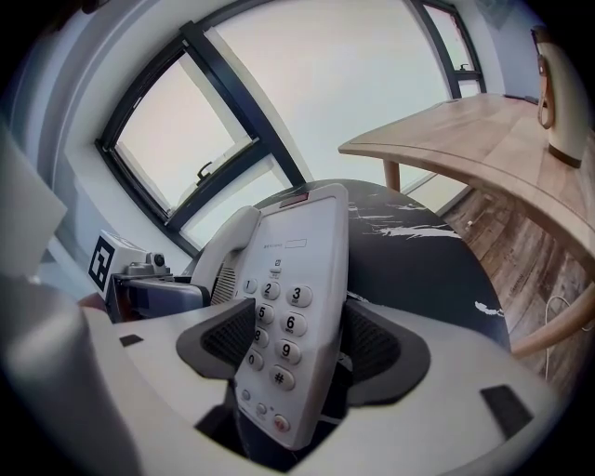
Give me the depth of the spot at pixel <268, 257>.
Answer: approximately 110 millimetres
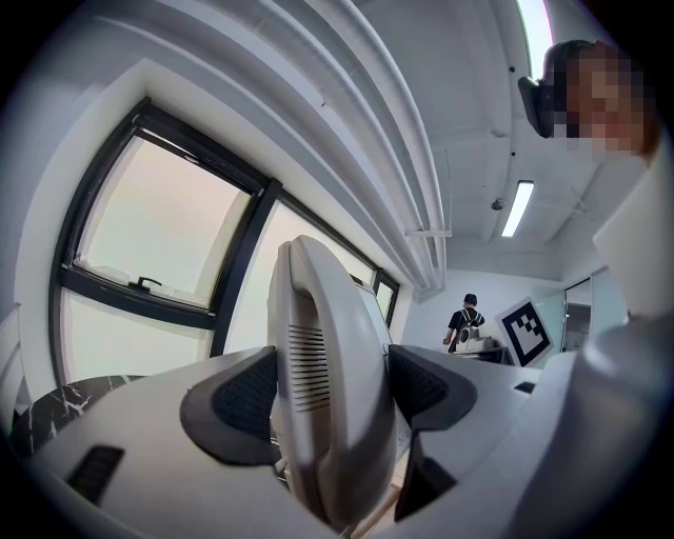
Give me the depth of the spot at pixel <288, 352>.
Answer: approximately 82 millimetres
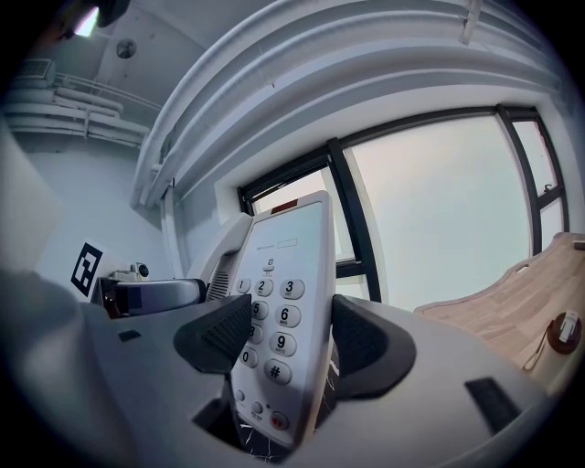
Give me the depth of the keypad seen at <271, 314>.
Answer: approximately 91 millimetres
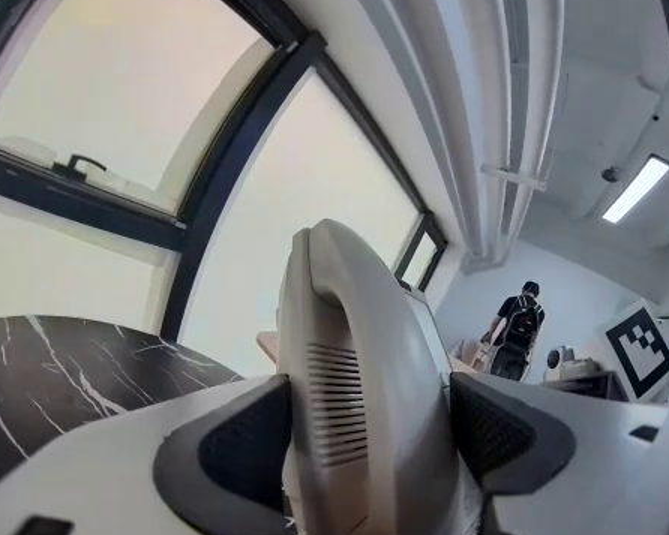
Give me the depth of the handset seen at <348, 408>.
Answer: approximately 101 millimetres
